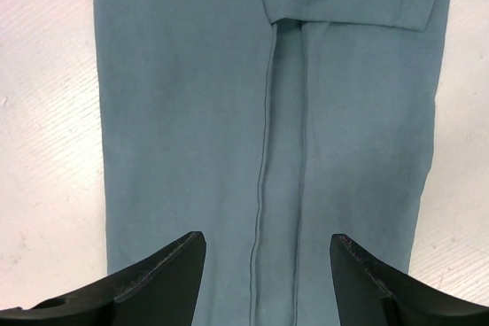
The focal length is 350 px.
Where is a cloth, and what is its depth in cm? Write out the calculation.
Location: (268, 107)
Endpoints: (105, 195), (420, 195)
Size in pixels = 420 - 105 = 315 px
Real size ≈ 24.9 cm
Distance = focal length · real size / size in pixels = 350 · 24.9 / 315 = 27.7 cm
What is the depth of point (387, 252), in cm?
29.1
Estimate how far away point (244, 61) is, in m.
0.252
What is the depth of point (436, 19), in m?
0.254
